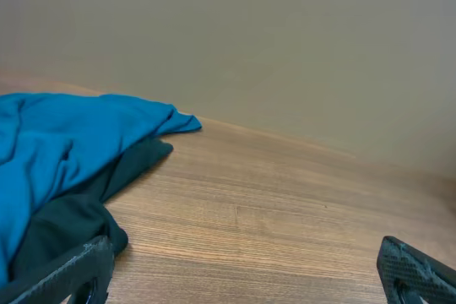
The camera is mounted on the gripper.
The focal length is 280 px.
With respect to the gripper, is the black garment near <73, 219> located on the left or on the right? Use a full sentence. Relative to the gripper, the black garment near <73, 219> is on the left.
Ignoring left-right and up-down, how far ahead of the fingers along the tool axis is the black garment near <73, 219> in cm? A rough figure will do. Use a full sentence. The axial distance from the jaws to the black garment near <73, 219> is 13 centimetres.
